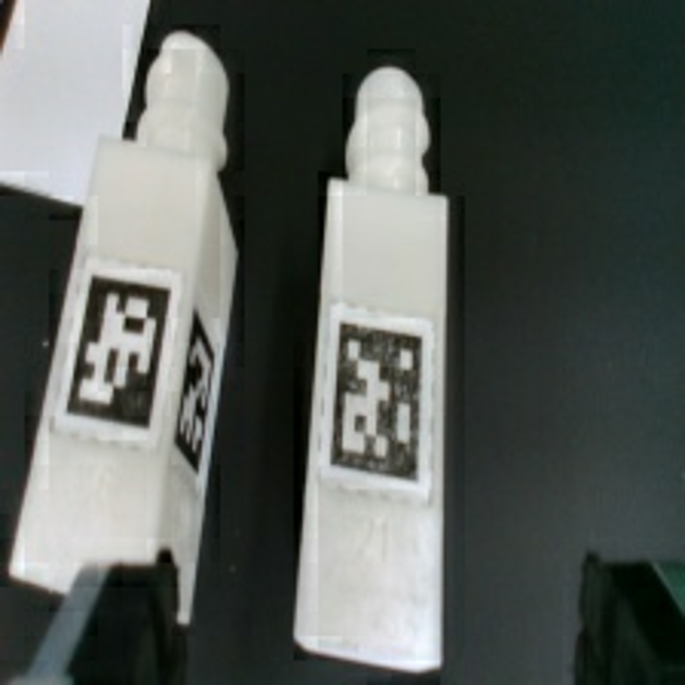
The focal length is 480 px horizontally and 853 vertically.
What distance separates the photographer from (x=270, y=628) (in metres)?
0.128

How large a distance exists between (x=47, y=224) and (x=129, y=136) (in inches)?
1.16

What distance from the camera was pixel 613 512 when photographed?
5.35 inches

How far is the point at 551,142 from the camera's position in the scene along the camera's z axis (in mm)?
161

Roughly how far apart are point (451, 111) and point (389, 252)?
60 mm

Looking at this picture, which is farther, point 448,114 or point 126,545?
point 448,114

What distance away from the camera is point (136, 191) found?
121mm

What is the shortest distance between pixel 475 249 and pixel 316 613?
8.5cm

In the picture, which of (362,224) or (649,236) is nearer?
(362,224)

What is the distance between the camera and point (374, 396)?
11.0cm

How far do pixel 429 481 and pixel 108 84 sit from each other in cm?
13.2

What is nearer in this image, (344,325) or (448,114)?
(344,325)

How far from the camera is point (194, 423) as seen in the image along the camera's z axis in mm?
122

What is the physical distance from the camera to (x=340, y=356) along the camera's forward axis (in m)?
0.112

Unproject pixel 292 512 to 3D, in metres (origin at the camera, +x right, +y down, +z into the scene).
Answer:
(-0.015, 0.027, 0.134)

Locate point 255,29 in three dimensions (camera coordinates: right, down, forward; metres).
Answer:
(-0.032, -0.061, 0.169)

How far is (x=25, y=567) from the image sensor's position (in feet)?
0.334

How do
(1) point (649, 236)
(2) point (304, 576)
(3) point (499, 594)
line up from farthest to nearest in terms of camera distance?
(1) point (649, 236)
(3) point (499, 594)
(2) point (304, 576)

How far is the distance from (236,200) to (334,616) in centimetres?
8.5

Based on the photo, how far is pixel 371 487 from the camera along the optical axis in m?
0.106

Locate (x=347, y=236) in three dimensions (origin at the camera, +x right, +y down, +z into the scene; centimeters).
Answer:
(0.0, -1.4, 11.9)

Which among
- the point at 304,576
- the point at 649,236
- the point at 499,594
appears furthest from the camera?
the point at 649,236

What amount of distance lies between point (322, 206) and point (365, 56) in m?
0.036
